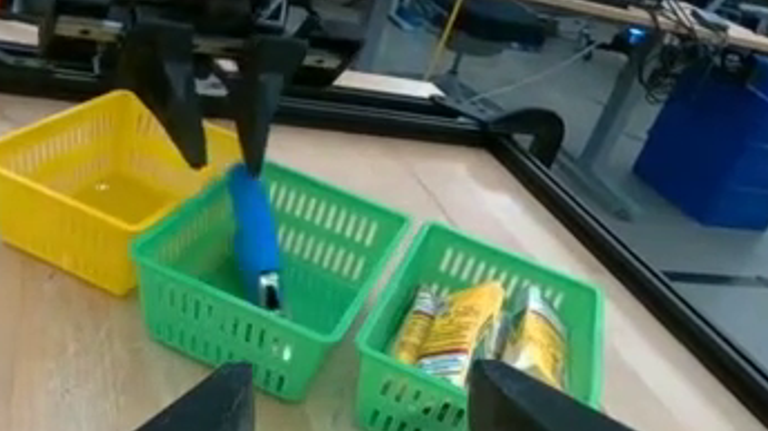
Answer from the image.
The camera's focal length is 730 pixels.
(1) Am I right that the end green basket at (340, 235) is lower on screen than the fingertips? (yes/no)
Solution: No.
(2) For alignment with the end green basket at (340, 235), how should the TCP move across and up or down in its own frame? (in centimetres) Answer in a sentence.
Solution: Move the gripper 1.9 centimetres right and 9.0 centimetres down.
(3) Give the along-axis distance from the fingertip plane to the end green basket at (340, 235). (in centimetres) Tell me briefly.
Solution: Approximately 35.0 centimetres.
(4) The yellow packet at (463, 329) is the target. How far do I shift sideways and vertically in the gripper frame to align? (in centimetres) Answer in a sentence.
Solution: Aligning the claw with the yellow packet at (463, 329) in the end effector's frame takes 7.5 centimetres right and 10.3 centimetres down.
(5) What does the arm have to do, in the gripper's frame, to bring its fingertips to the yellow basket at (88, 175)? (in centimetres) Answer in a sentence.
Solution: The hand-frame displacement from the fingertips to the yellow basket at (88, 175) is 15.0 centimetres left, 5.8 centimetres down and 38.5 centimetres forward.
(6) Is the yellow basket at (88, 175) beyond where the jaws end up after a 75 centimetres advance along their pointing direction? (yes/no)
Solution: no
